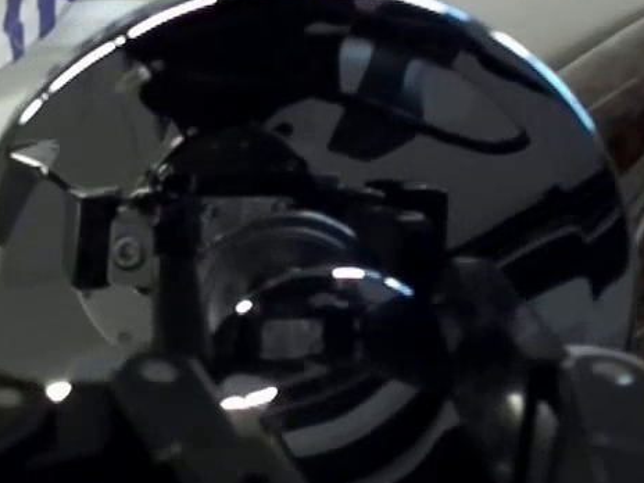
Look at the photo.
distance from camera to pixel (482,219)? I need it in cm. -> I'd estimate 19.4 cm.
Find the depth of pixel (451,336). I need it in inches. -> It's about 6.6 in away.
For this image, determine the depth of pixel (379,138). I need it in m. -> It's roughly 0.186 m from the lens.
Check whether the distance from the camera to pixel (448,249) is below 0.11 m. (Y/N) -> N
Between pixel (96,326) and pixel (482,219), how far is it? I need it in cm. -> 7.3 cm or so.
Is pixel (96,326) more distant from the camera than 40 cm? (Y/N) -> N
